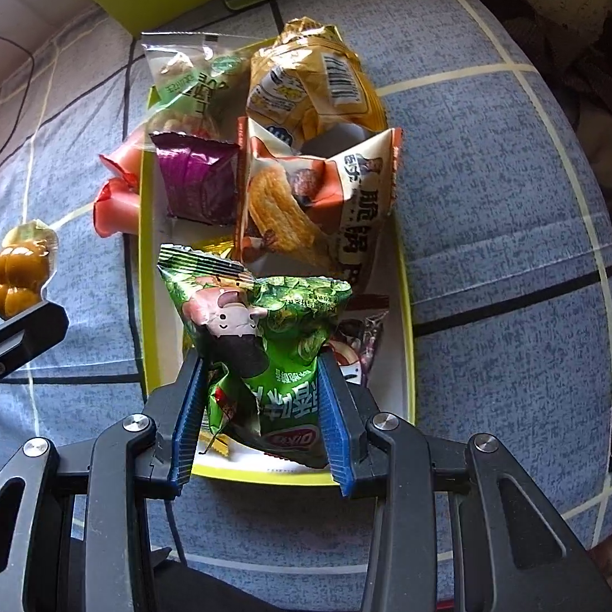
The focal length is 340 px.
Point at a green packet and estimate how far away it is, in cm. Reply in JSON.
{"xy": [260, 332], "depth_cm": 10.1}
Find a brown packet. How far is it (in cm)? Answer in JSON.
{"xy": [319, 212], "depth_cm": 14.4}
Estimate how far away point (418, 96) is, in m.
0.19
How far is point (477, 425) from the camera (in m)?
0.15
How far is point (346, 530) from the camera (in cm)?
16.6
